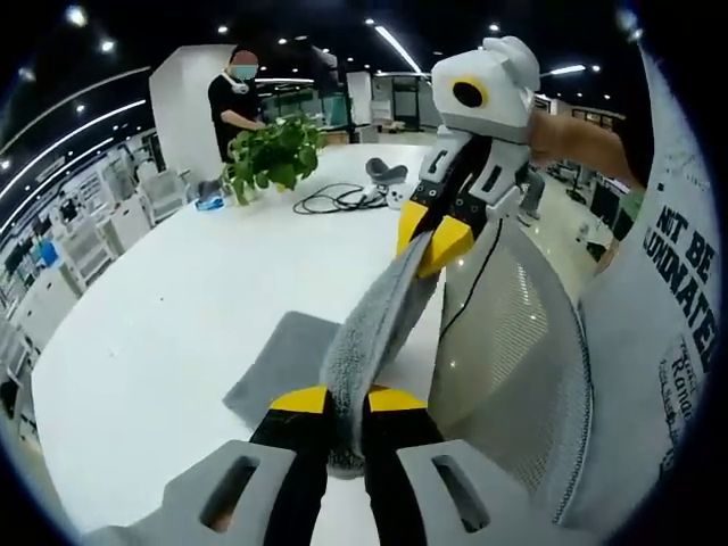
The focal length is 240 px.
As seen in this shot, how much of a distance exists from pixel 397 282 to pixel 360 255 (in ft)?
1.253

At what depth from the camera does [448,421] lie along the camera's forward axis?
0.242 meters

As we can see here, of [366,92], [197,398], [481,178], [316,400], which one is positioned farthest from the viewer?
[366,92]

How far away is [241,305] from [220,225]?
0.440 meters

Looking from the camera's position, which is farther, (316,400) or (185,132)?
(185,132)

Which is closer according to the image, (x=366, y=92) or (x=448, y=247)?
(x=448, y=247)

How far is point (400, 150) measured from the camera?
1.423 meters

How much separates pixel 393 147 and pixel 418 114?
5109 mm

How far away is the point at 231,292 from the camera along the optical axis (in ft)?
1.478

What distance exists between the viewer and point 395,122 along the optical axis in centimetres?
546.5

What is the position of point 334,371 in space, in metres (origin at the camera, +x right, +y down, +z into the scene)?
(-0.011, 0.047, 0.114)

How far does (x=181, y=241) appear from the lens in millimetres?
662

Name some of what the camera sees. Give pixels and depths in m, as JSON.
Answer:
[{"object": "potted plant", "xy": [273, 157], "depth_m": 0.655}, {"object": "white desk", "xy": [159, 308], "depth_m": 0.420}, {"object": "person", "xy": [234, 98], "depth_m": 1.172}, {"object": "grey towel", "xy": [370, 330], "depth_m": 0.125}]

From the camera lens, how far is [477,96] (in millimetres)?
118

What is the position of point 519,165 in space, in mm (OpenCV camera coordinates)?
(119, -82, 133)

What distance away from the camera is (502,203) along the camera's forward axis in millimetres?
142

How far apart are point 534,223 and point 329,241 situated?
284.3cm

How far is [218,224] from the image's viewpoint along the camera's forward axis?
2.366 ft
